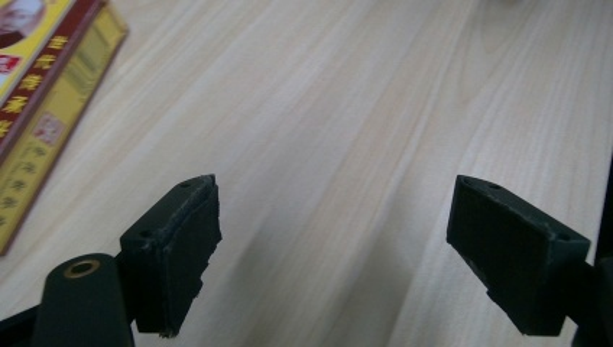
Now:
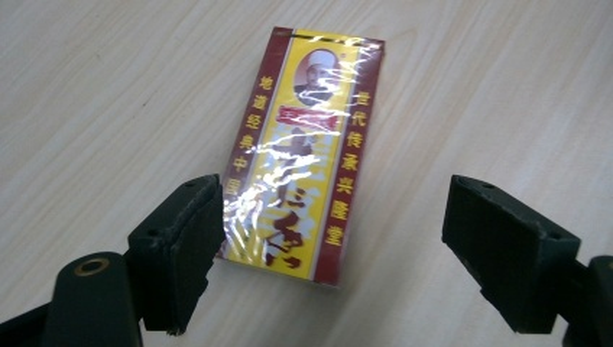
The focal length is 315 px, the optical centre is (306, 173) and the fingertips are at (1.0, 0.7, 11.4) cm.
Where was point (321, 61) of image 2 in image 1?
[25, 6]
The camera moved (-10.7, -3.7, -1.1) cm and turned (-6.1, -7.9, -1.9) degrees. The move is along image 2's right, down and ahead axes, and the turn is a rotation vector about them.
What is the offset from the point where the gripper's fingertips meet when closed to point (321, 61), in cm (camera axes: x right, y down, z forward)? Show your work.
Match in image 1: (25, 6)
Lens distortion: small
With the camera's turn undone = (25, 6) rotated by (6.1, 7.9, 1.9) degrees = (86, -27)
Parallax in x = 86 − 321 = -235 px
Pixels from centre = 86 − 306 = -220 px
Depth = (focal length × move right − pixels from centre × move ahead) / parallax = (315 × (-10.7) − (-220) × (-1.1)) / (-235) = (-3370.5 − 242) / (-235) = -3612.5 / (-235) = 15.4 cm
Right of the camera = (x − centre x) × depth / focal length = (321 − 306) × 15.4 / 315 = 0.7 cm
Down from the camera = (y − centre y) × depth / focal length = (61 − 173) × 15.4 / 315 = -5.5 cm
Offset = (right, down, depth) − fingertips = (0.7, -5.5, 15.4) − (1.0, 0.7, 11.4) = (-0.3, -6.2, 4.0) cm
Between the fingers? no
